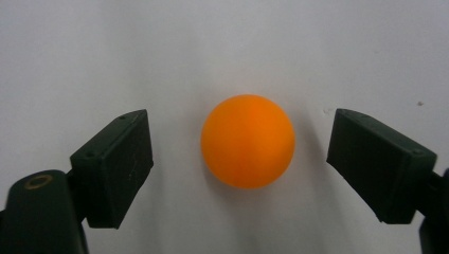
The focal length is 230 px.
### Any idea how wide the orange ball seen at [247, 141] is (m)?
About 0.039 meters across.

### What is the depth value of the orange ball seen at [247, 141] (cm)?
Somewhere near 8.7 centimeters.

